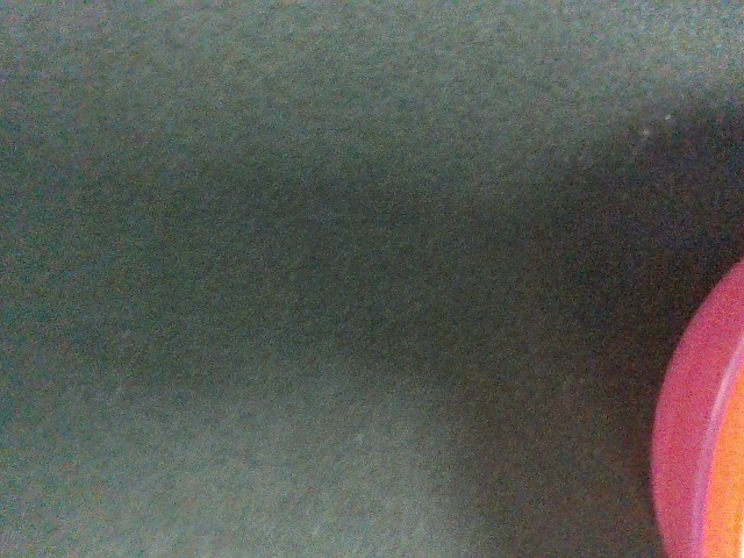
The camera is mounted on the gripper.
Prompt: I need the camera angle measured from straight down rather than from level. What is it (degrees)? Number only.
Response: 2

